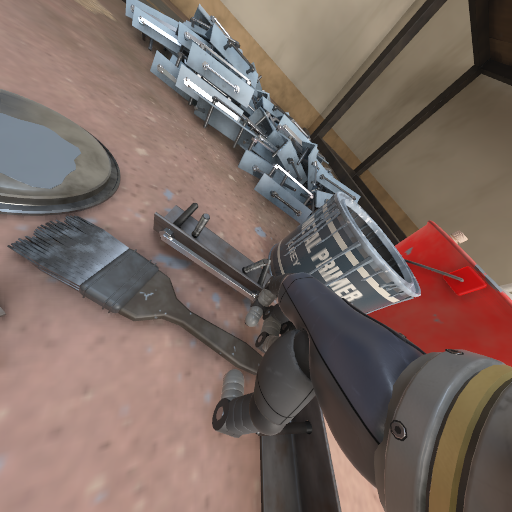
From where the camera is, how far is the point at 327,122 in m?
0.91

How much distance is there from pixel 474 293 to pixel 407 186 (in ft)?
3.63

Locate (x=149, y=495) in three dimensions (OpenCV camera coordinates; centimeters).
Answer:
(-6.2, 13.9, 11.0)

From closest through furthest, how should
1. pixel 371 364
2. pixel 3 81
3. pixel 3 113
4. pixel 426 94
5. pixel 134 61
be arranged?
pixel 371 364 → pixel 3 113 → pixel 3 81 → pixel 134 61 → pixel 426 94

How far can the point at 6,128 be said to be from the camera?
0.521ft

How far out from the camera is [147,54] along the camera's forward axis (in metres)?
0.46

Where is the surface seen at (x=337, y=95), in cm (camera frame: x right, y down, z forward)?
(68.5, -134.8, 160.1)

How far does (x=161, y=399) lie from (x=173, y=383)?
12mm

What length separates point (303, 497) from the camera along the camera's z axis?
15.1 centimetres

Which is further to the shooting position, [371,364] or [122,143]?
[122,143]

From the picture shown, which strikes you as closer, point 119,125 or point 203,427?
point 203,427

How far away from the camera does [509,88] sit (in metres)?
0.85

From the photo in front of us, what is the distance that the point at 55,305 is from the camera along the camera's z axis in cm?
12.8

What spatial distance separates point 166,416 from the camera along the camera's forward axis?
0.13 meters

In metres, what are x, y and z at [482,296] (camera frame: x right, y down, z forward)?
(0.280, 0.050, 0.236)

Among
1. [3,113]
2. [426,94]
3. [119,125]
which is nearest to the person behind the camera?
[3,113]

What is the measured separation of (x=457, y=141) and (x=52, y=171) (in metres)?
1.50

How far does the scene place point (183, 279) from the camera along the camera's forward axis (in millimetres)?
197

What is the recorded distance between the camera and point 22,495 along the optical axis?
0.09m

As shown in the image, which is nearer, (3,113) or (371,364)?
(371,364)

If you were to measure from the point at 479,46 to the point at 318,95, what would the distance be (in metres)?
1.01

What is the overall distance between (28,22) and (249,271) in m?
0.46

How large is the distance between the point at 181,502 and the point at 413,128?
1528 mm
